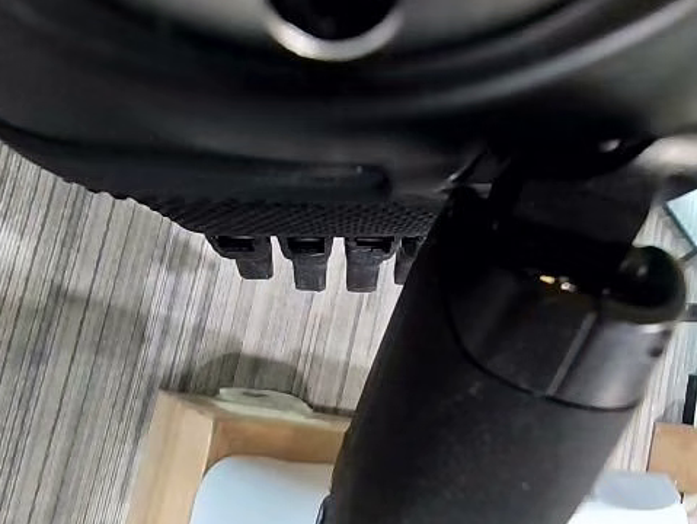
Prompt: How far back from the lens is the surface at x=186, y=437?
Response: about 47.3 centimeters

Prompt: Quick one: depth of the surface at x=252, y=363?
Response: about 64.8 centimeters

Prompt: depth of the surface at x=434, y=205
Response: about 8.9 centimeters

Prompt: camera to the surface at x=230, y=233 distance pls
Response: about 11.8 centimeters

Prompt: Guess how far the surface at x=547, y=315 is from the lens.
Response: about 6.2 centimeters

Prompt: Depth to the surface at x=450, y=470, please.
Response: about 7.1 centimeters

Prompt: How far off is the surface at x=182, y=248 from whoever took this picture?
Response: about 59.3 centimeters

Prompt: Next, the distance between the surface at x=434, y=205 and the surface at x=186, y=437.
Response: about 48.0 centimeters

